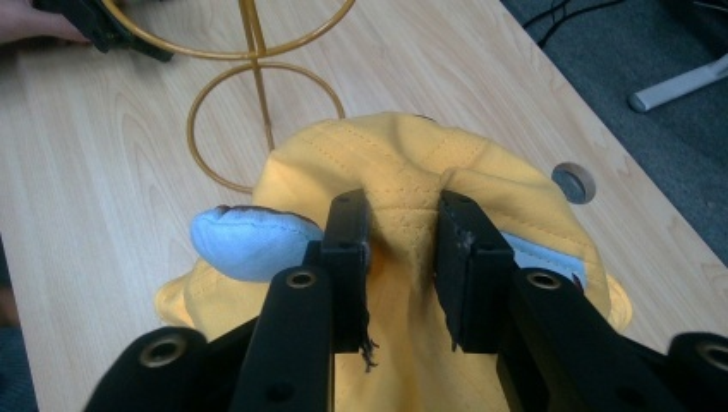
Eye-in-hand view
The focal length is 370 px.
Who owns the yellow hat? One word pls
Unknown

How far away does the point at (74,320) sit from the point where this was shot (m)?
About 0.305 metres.

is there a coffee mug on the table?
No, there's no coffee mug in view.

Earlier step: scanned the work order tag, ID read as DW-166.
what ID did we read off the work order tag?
It was DW-166

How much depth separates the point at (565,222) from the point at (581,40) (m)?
About 1.221 metres.

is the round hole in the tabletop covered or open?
Open

